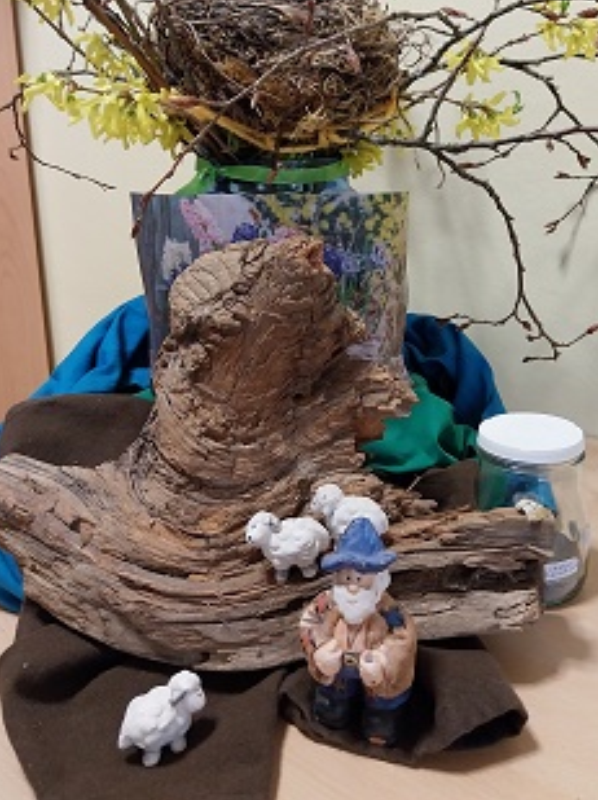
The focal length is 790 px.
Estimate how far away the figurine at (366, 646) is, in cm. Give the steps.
Edges: (352, 521), (392, 745)
Physical size ~ 11.8 cm
Size in the image = sqrt((392 - 352)**2 + (745 - 521)**2) = 228 px
Distance from the camera = focal length * physical size / size in the image = 790 * 11.8 / 228 = 40.9 cm
